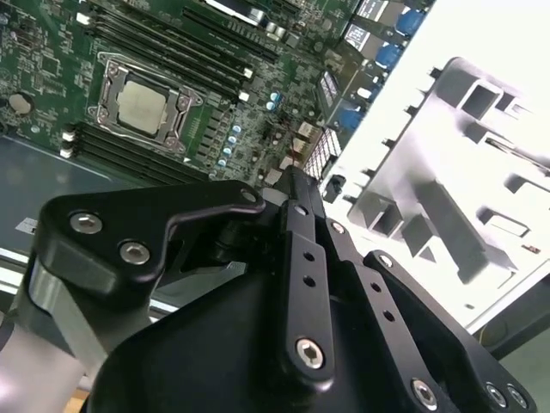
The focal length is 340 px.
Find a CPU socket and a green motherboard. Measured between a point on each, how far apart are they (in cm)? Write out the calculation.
CPU socket: pixel (143, 107), depth ~ 32.9 cm
Green motherboard: pixel (112, 82), depth ~ 32.1 cm
Offset in the image plane ~ 3.5 cm
Depth offset = 32.9 - 32.1 = 0.8 cm
Total distance = sqrt(offset in the image plane**2 + depth offset**2) = sqrt(3.5**2 + 0.8**2) = 3.6 cm
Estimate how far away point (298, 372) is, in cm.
5.9
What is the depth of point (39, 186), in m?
0.322
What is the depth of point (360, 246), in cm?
44.1
